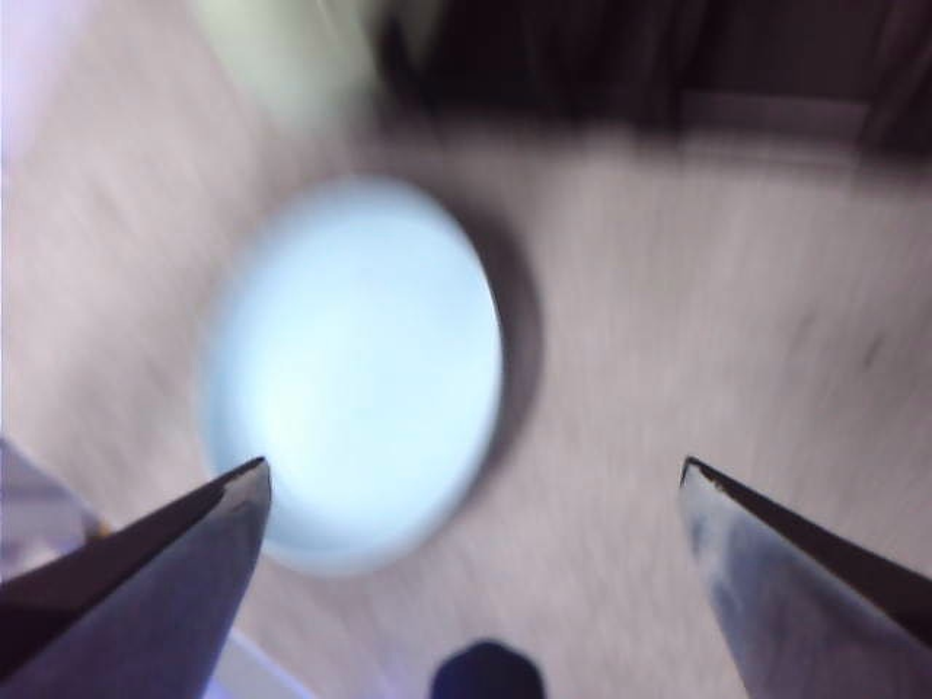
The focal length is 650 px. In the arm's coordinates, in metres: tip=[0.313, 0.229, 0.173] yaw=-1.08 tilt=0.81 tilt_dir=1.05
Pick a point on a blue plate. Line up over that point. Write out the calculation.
Blue plate: at (354, 372)
Where the gripper would land: (669, 511)
Error right in the picture ≈ -0.172 m
Error up in the picture ≈ 0.079 m
Picture right, in the arm's axes = (cos(yaw), sin(yaw)) = (cos(-1.08), sin(-1.08)) = (0.471, -0.882)
Picture up, in the arm's axes = (-sin(yaw), cos(yaw)) = (0.882, 0.471)
Move = error right × picture right + error up × picture up = -0.172 × (0.471, -0.882) + 0.079 × (0.882, 0.471) = (-0.011, 0.189) m
New position = tip + move = (0.313, 0.229) + (-0.011, 0.189) = (0.302, 0.418) m
Distance to move = √((-0.011)² + 0.189²) = 0.189 m
Already lined up (within 0.02 m)? 0.189 ≥ 0.02, so no
